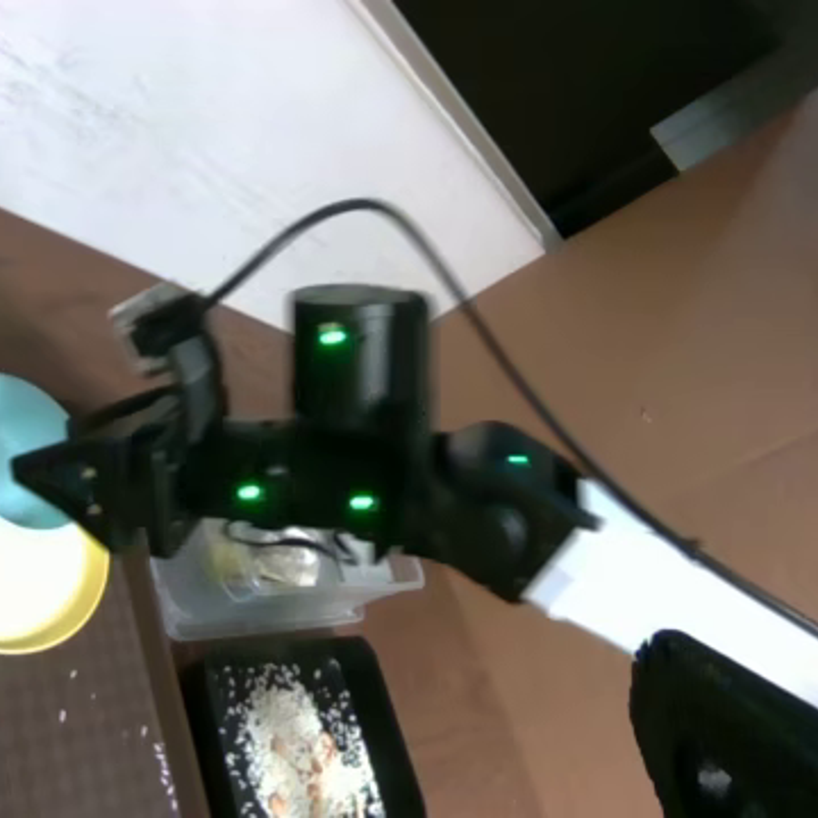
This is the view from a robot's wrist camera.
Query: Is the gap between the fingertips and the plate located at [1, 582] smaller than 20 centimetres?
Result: no
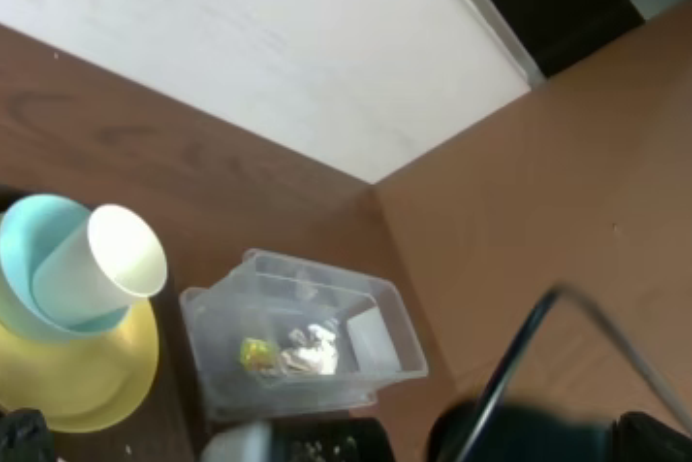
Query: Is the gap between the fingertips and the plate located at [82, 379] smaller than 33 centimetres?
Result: no
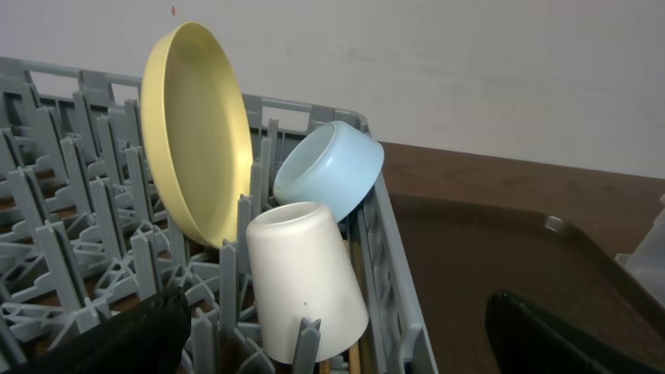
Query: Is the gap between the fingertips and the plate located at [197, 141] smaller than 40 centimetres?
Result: yes
